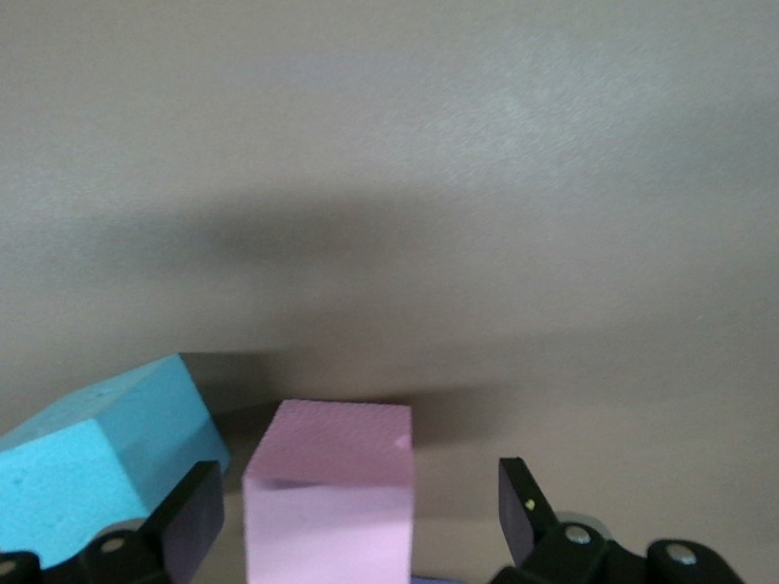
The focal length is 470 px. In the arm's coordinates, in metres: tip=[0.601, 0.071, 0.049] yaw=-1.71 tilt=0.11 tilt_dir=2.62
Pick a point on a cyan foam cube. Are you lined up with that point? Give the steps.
Cyan foam cube: pixel (90, 465)
Going straight down, the gripper lands at: (365, 442)
Offset right in the picture ≈ -0.090 m
Offset up in the picture ≈ 0.003 m
Picture right, in the arm's axes = (cos(yaw), sin(yaw)) = (cos(-1.71), sin(-1.71)) = (-0.139, -0.990)
Picture up, in the arm's axes = (-sin(yaw), cos(yaw)) = (0.990, -0.139)
Move = offset right × picture right + offset up × picture up = -0.090 × (-0.139, -0.990) + 0.003 × (0.990, -0.139) = (0.015, 0.089) m
New position = tip + move = (0.601, 0.071) + (0.015, 0.089) = (0.616, 0.160) m
Distance to move = √(0.015² + 0.089²) = 0.090 m
Lined up (within 0.02 m)? 0.090 ≥ 0.02, so no
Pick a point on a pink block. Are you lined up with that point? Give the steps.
Pink block: pixel (329, 477)
Going straight down, the gripper lands at: (365, 442)
Offset right in the picture ≈ -0.010 m
Offset up in the picture ≈ -0.004 m
Picture right, in the arm's axes = (cos(yaw), sin(yaw)) = (cos(-1.71), sin(-1.71)) = (-0.139, -0.990)
Picture up, in the arm's axes = (-sin(yaw), cos(yaw)) = (0.990, -0.139)
Move = offset right × picture right + offset up × picture up = -0.010 × (-0.139, -0.990) + (-0.004) × (0.990, -0.139) = (-0.003, 0.010) m
New position = tip + move = (0.601, 0.071) + (-0.003, 0.010) = (0.598, 0.081) m
Distance to move = √((-0.003)² + 0.010²) = 0.010 m
Lined up (within 0.02 m)? 0.010 < 0.02, so yes
